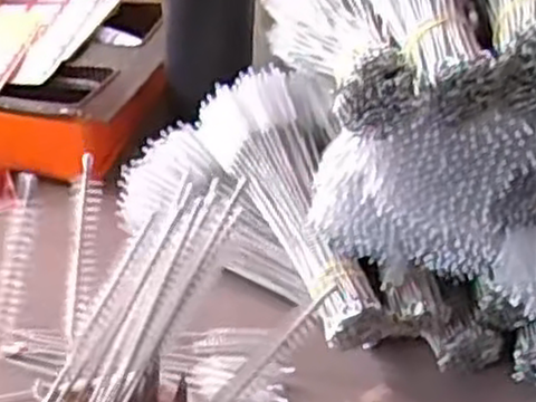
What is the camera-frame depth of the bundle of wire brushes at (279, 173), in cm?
65.1
